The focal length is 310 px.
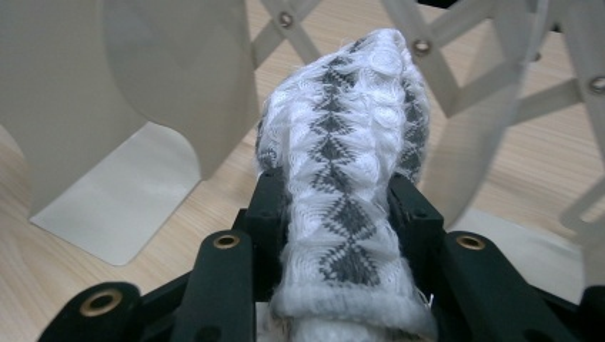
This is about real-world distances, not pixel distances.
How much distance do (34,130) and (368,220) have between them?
0.796 feet

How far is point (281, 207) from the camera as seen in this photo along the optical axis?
3.19 inches

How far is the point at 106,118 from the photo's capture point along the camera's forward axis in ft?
0.83

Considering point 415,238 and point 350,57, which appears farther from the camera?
point 350,57

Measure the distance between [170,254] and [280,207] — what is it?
5.79 inches

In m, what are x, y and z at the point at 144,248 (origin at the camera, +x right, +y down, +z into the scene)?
(-0.102, 0.050, 0.200)

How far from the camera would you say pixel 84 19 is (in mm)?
213

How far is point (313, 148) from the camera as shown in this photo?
87 mm

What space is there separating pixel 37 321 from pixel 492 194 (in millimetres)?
299

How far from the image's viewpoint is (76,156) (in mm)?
239

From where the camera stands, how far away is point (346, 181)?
0.265 ft

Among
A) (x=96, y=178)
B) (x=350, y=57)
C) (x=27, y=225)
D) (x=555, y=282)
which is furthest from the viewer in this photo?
(x=96, y=178)

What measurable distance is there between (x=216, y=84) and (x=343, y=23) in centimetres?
28.1

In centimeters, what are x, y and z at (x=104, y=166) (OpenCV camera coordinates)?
(-15.9, -0.4, 24.9)

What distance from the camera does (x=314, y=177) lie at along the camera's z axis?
0.08 m

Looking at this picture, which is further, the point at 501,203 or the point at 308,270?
the point at 501,203

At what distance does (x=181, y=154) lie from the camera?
0.26 meters
